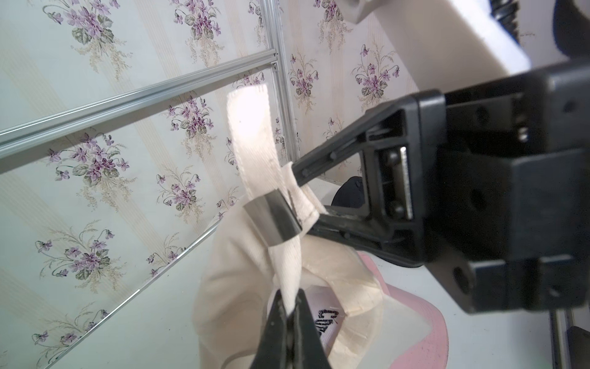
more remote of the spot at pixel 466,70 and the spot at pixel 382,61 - the spot at pixel 382,61
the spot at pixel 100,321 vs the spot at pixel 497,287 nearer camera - the spot at pixel 497,287
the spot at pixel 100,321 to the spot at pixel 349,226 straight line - 69.4 centimetres
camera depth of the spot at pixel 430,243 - 8.3 centimetres
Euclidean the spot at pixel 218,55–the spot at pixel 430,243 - 64.8 centimetres
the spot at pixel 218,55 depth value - 56.7 centimetres
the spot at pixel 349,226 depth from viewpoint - 9.8 centimetres
